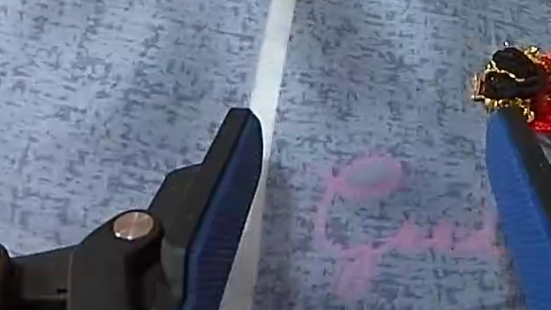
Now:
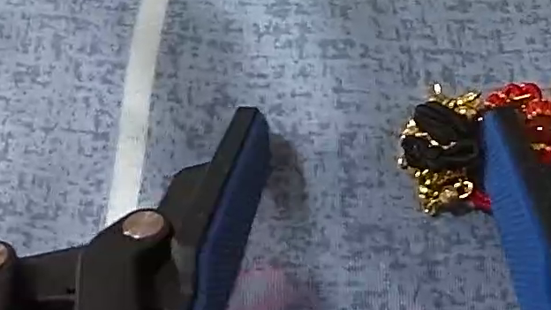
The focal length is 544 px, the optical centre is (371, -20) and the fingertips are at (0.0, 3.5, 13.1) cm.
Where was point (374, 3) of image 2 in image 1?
out of view
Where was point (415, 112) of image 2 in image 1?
[494, 57]
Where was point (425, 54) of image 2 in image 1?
[495, 23]
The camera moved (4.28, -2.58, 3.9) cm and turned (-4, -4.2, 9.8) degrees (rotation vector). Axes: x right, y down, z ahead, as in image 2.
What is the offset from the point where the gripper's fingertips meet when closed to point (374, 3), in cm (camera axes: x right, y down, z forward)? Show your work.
Match in image 1: out of view, so can't triangulate
Depth ≈ 14.9 cm
Right of the camera = (x − centre x) × depth / focal length = (374 − 371) × 14.9 / 544 = 0.1 cm
Down from the camera = (y − centre y) × depth / focal length = (3 − (-20)) × 14.9 / 544 = 0.6 cm
Offset = (right, down, depth) − fingertips = (0.1, 0.6, 14.9) − (0.0, 3.5, 13.1) = (0.1, -2.9, 1.8) cm
Would the fingertips close on that exact spot? no
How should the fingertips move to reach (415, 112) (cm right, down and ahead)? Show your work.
Match in image 1: (494, 57)
Lens distortion: small
Without the rotation = (494, 57) rotated by (4, 4.2, -9.8) degrees = (544, -6)
Disparity in x = 544 − 415 = 129 px
Pixels from centre = 544 − 371 = 173 px
Depth = (focal length × move right − pixels from centre × move ahead) / disparity = (544 × 4.28 − 173 × 3.9) / 129 = (2328.32 − 674.7) / 129 = 1653.62 / 129 = 12.8 cm
Right of the camera = (x − centre x) × depth / focal length = (415 − 371) × 12.8 / 544 = 1.0 cm
Down from the camera = (y − centre y) × depth / focal length = (112 − (-20)) × 12.8 / 544 = 3.1 cm
Offset = (right, down, depth) − fingertips = (1.0, 3.1, 12.8) − (0.0, 3.5, 13.1) = (1.0, -0.4, -0.3) cm
Would the fingertips close on that exact spot? yes
